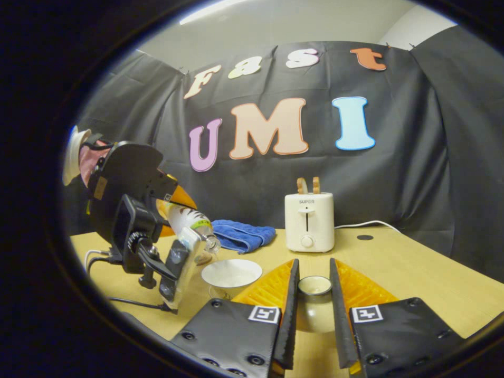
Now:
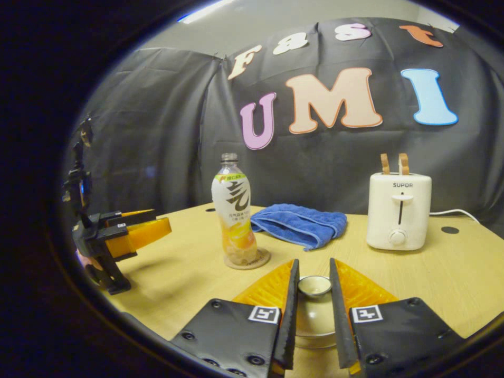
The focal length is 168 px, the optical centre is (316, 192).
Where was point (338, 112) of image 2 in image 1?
[271, 140]
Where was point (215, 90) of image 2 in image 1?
[171, 108]
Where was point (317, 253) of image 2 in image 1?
[248, 256]
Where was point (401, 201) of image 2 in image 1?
[306, 213]
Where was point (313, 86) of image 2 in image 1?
[253, 115]
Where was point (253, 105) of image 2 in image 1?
[201, 128]
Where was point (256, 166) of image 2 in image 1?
[199, 186]
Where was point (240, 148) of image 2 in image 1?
[187, 169]
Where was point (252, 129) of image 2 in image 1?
[198, 152]
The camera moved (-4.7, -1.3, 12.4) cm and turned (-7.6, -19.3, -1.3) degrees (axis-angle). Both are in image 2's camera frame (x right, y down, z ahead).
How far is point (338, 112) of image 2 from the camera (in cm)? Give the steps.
In image 1: (271, 140)
Lens distortion: too large to triangulate
Depth: about 61.4 cm
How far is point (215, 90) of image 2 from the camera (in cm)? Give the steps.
In image 1: (171, 108)
Lens distortion: too large to triangulate
Depth: about 82.6 cm
